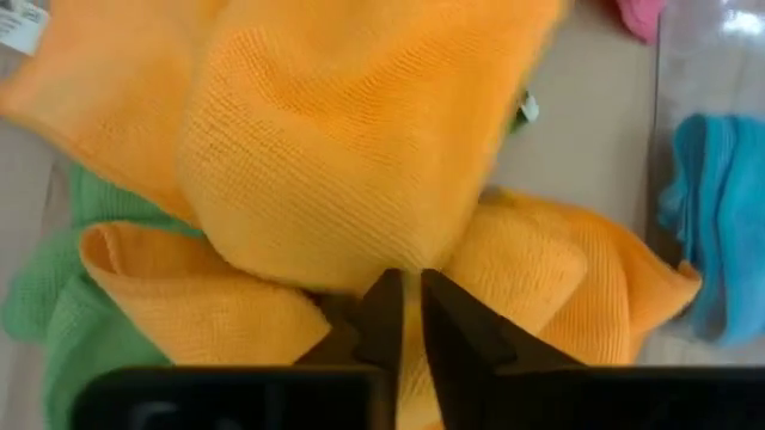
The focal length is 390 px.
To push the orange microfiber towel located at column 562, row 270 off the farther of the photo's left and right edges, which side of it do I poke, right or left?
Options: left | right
right
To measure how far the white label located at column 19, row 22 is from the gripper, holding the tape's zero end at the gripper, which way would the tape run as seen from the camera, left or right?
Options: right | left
left
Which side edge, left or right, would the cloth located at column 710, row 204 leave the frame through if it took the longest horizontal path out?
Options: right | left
left
